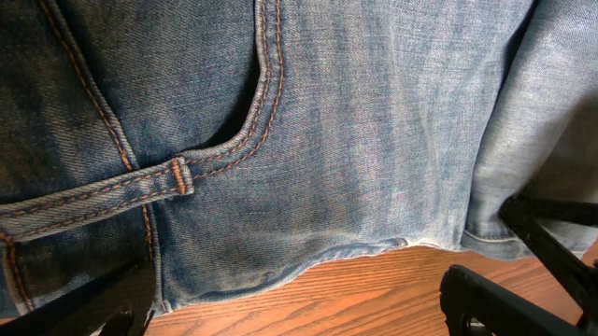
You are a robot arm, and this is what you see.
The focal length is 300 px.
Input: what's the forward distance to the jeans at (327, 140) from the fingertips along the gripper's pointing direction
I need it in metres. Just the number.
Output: 0.053
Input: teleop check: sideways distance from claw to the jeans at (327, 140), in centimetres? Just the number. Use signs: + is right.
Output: 1.3
